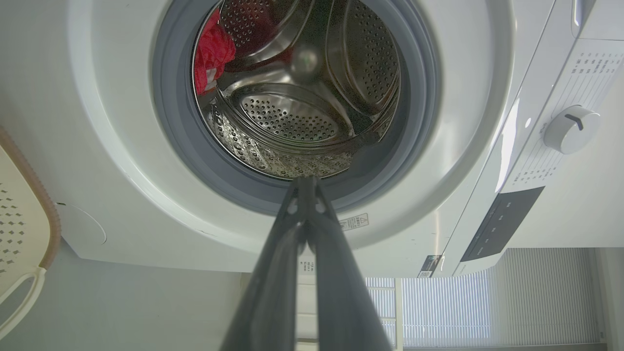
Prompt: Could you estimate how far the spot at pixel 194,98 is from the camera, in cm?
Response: roughly 37.9 cm

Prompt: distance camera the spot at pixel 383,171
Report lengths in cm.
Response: roughly 33.9 cm

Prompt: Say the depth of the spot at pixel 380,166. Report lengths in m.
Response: roughly 0.349 m

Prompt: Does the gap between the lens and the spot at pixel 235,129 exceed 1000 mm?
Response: no

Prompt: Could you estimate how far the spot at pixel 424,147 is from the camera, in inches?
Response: roughly 12.5 in

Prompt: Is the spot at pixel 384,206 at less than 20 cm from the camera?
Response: no

